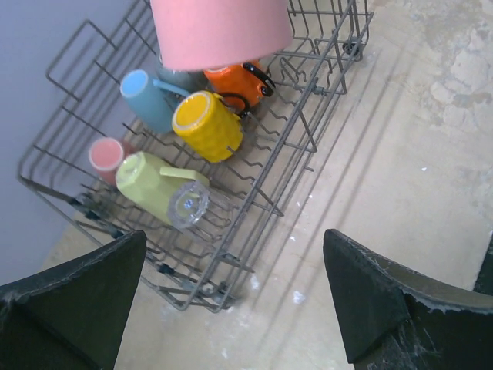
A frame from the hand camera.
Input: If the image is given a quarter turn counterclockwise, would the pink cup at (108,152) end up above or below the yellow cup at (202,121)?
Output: below
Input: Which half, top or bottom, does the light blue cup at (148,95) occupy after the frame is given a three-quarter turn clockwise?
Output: bottom
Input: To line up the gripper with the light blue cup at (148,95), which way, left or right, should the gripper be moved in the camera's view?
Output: left
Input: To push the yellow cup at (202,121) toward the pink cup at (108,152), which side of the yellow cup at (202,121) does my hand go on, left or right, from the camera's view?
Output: right
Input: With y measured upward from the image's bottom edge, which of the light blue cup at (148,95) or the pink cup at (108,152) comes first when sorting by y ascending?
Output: the pink cup
